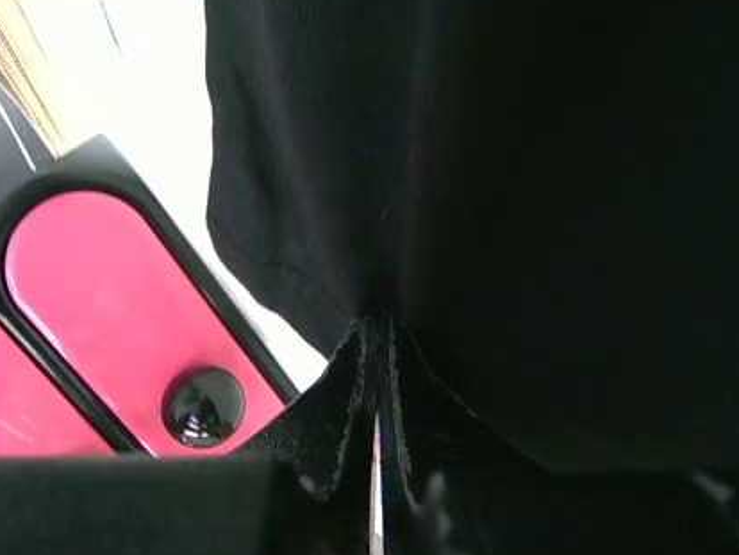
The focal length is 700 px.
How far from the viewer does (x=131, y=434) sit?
0.860ft

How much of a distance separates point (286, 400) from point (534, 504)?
26.8cm

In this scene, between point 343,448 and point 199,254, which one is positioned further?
point 199,254

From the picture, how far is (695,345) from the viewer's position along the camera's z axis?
0.103m

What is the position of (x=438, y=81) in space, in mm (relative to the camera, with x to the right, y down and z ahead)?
(10, -29, 103)

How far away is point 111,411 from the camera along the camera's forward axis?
0.843 feet

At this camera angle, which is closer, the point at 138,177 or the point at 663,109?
the point at 663,109

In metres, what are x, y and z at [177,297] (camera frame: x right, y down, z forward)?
(-0.071, 0.007, 0.263)

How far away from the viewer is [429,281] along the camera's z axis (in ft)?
0.439

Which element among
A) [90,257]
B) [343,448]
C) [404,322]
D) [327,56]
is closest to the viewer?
[343,448]

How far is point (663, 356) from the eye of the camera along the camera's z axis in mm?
109

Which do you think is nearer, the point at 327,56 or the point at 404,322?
the point at 327,56

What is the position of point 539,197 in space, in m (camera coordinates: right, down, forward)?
(0.025, -0.012, 0.103)

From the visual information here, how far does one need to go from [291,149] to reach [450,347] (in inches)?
1.99

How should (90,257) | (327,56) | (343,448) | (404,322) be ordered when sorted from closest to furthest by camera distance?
(343,448)
(327,56)
(404,322)
(90,257)

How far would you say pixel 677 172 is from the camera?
0.086m

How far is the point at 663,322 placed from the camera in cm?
10.4

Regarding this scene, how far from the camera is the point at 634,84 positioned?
0.082m

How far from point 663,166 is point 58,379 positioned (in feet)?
0.727

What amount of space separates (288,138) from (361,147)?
0.019 m

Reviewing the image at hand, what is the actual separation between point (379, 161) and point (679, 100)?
0.056 m

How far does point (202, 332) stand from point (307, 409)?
0.185m

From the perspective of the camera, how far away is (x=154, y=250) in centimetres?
25.7
